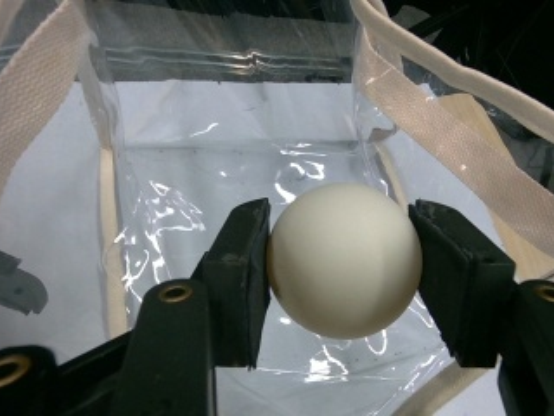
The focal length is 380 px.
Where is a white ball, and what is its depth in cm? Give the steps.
Position in the image: (343, 245)
Endpoints: (269, 261), (419, 261)
Apparent size = 419 - 269 = 150 px
Physical size ≈ 3.5 cm
Distance = focal length · physical size / apparent size = 380 · 3.5 / 150 = 8.9 cm
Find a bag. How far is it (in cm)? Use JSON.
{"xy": [151, 117], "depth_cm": 31.6}
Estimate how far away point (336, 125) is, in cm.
37.0
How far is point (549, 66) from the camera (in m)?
1.222
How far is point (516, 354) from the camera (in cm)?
6.6
